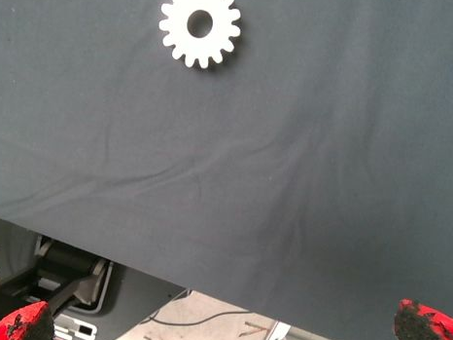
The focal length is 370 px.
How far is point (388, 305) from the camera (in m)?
0.31
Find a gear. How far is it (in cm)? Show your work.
Pixel: (204, 1)
Endpoints: (159, 27), (238, 27)
Size in the image = 238 − 159 = 79 px
True size ≈ 4.9 cm
Distance = focal length × true size / size in the image = 370 × 4.9 / 79 = 22.9 cm
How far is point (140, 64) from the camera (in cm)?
26.6
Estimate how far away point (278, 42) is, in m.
0.25
